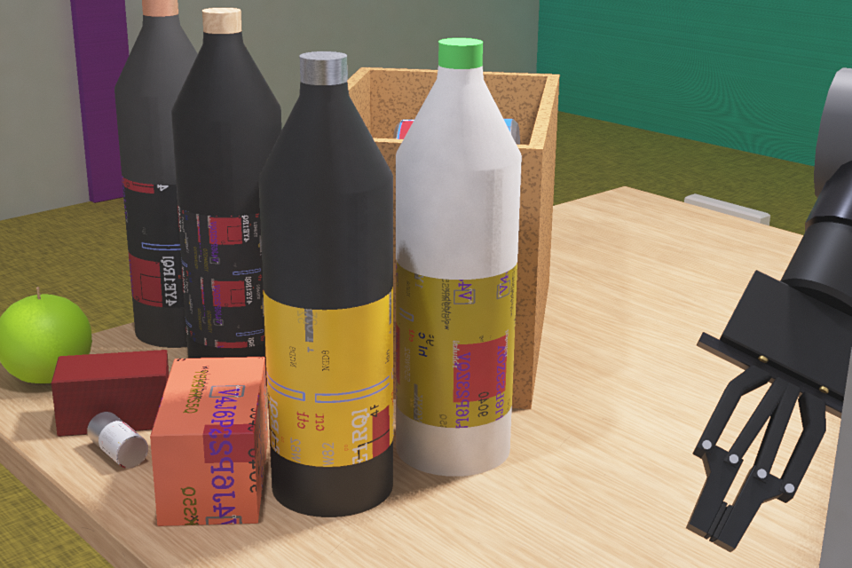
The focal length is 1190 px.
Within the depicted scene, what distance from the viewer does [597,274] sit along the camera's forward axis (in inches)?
50.33

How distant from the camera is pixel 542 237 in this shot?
1002mm

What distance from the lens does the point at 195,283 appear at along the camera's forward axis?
3.216 ft

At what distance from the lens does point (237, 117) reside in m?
0.925

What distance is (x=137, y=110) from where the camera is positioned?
1.013 meters

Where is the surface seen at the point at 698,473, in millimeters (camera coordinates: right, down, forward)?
(203, 141, 883)

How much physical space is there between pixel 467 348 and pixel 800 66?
4.002m

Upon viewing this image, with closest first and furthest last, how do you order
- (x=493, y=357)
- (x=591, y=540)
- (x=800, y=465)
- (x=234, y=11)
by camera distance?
1. (x=800, y=465)
2. (x=591, y=540)
3. (x=493, y=357)
4. (x=234, y=11)

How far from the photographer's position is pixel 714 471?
0.608 meters

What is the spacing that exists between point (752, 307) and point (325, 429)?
30.5 cm

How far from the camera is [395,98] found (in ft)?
3.935

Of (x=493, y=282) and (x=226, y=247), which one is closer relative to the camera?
(x=493, y=282)

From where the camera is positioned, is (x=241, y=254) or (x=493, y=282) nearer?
(x=493, y=282)

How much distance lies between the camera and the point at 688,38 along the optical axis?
4823 millimetres

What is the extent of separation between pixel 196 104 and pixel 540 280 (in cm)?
32.3

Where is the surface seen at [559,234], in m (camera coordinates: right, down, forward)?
(0.158, -0.058, 1.404)

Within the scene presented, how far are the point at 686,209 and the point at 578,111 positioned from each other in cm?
390.4
